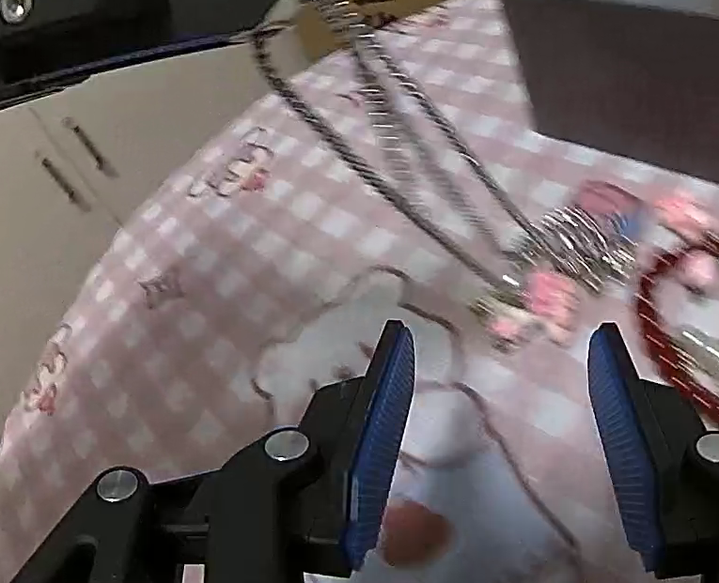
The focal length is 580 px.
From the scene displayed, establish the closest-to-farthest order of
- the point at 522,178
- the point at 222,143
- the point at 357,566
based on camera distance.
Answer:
the point at 357,566
the point at 522,178
the point at 222,143

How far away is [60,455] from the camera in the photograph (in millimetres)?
225

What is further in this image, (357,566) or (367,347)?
(367,347)

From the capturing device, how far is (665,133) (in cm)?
17.0

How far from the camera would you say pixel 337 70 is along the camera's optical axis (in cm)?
32.1

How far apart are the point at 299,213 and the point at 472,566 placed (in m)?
0.17

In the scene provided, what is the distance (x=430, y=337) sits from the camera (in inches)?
7.31

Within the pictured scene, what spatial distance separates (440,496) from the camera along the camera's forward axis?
15.3 cm

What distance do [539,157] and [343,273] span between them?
0.09 metres

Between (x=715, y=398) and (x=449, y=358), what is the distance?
80 mm

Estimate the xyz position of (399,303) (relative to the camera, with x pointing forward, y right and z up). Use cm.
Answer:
(19.9, 1.4, -0.4)

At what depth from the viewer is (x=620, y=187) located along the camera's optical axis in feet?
0.61

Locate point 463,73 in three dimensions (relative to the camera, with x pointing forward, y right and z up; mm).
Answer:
(267, 49, 106)

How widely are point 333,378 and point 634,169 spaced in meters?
0.13

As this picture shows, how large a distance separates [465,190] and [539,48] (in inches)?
2.43

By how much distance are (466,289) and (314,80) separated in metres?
0.19

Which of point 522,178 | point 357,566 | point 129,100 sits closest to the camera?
point 357,566

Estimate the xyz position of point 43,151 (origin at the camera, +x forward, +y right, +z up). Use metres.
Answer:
(0.767, -0.487, 0.181)

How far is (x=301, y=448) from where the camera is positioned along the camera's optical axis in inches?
3.35

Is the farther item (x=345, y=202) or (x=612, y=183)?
(x=345, y=202)

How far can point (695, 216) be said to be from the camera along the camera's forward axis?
0.17 m

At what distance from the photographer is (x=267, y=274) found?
0.24 meters

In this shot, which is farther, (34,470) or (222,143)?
(222,143)
